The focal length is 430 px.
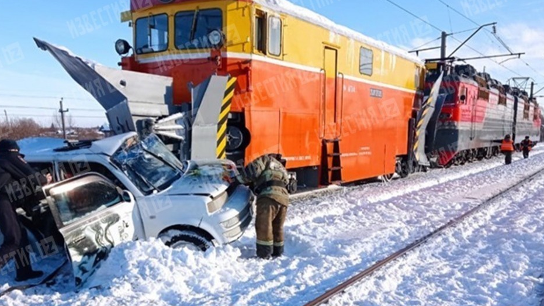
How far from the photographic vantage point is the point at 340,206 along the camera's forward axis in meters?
9.10

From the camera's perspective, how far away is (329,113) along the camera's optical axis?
32.1 ft

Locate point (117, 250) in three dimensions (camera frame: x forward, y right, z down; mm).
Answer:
(4721, -1740, 1093)

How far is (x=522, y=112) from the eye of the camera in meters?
31.9

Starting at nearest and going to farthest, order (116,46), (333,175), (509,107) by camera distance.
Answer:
1. (116,46)
2. (333,175)
3. (509,107)

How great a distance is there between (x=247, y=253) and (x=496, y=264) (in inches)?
123

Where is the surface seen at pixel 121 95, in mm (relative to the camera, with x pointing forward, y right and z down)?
(6485, -2352, -894)

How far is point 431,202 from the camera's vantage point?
9694 millimetres

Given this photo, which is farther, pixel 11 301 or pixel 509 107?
pixel 509 107

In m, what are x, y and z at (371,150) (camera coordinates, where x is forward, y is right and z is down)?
(11.74, 2.67, -0.07)

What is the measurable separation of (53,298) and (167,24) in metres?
5.26

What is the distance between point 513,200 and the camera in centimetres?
1002

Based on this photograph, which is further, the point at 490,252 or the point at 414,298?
the point at 490,252

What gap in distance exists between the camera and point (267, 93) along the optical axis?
7.89 metres

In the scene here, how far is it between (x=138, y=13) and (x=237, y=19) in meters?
2.23

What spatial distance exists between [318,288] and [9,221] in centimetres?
359

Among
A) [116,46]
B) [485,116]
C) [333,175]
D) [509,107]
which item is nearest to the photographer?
[116,46]

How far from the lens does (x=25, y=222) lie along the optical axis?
5.22 meters

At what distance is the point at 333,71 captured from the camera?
9832 mm

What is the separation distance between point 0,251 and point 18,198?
2.06 ft

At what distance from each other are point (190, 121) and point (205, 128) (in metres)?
0.29

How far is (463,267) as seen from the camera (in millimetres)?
5392

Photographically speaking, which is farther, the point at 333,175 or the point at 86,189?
the point at 333,175
